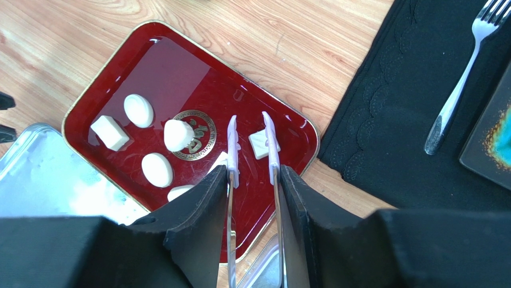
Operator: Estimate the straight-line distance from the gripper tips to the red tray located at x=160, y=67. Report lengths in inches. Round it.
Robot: 8 in
